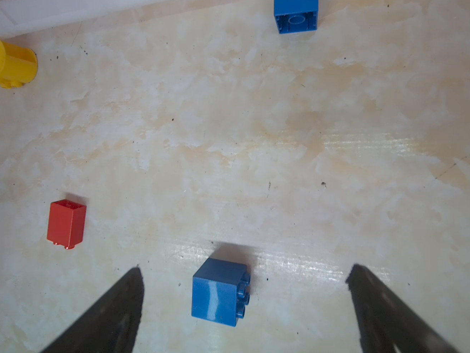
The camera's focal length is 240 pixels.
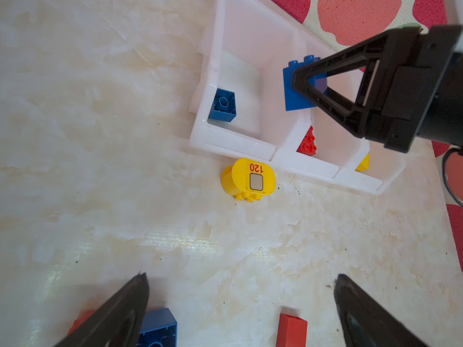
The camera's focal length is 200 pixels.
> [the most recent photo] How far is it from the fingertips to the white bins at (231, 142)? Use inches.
6.1 in
